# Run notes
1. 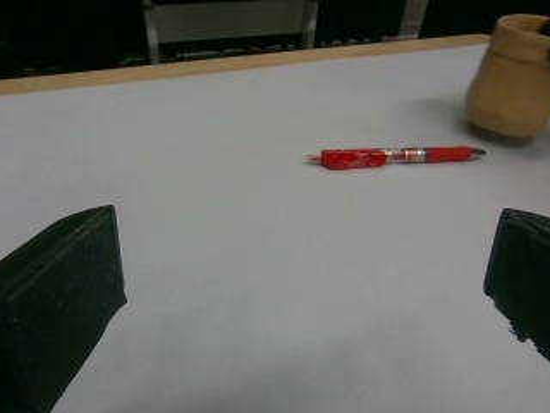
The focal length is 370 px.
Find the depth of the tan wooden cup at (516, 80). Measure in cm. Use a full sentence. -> The camera is 29.3 cm from the tan wooden cup at (516, 80).
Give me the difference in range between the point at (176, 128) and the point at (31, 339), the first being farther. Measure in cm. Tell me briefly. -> By about 26.0 cm.
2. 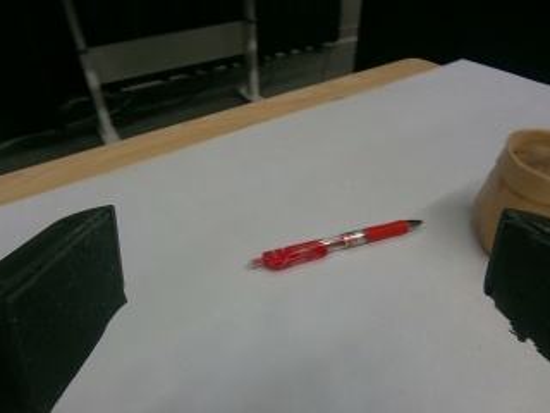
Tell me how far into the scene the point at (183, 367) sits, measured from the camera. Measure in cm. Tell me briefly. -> That's 22.6 cm.
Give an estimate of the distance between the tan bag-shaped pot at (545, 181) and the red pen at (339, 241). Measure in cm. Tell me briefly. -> 14.2 cm or so.
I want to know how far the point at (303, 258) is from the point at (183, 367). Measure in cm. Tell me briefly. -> I'd say 11.5 cm.
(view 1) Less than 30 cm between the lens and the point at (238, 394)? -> yes
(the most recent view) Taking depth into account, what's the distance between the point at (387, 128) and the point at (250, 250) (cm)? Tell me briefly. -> Roughly 25.8 cm in a straight line.
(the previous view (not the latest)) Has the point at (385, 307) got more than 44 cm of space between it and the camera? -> no
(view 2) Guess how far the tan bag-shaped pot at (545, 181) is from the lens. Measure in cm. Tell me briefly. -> Looks like 24.3 cm.
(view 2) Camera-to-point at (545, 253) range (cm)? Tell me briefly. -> That's 7.3 cm.
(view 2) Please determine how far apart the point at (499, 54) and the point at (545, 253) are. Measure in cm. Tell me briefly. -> Roughly 127.5 cm.
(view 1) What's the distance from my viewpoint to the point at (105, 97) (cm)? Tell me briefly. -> I'd say 35.7 cm.
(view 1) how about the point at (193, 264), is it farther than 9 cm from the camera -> yes
